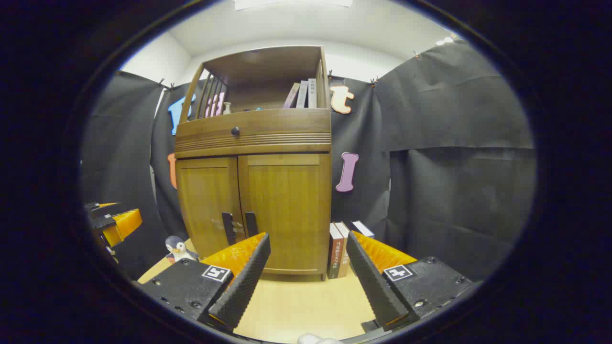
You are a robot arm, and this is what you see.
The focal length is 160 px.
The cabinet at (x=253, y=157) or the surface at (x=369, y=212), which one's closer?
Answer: I'd say the cabinet at (x=253, y=157).
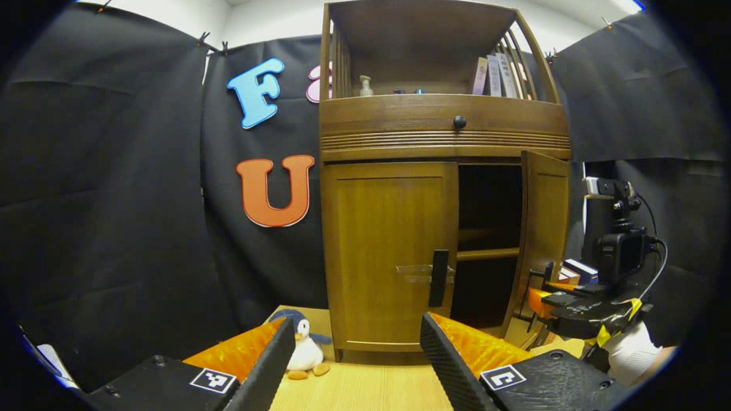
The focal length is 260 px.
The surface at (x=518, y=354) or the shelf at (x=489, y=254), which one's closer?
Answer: I'd say the surface at (x=518, y=354).
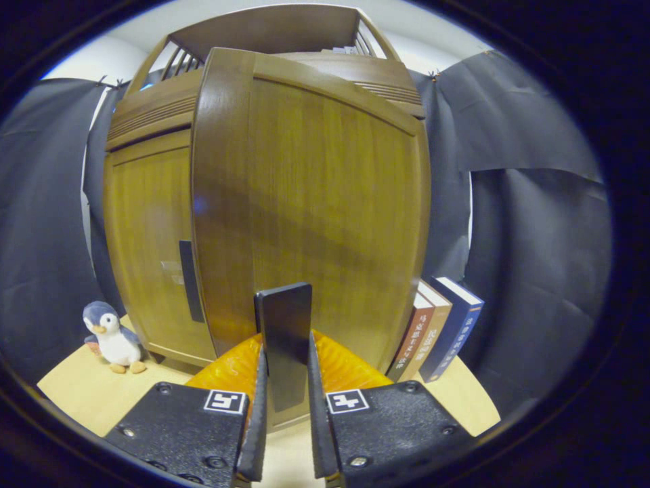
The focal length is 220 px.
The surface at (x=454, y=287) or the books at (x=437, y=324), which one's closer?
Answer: I'd say the books at (x=437, y=324).
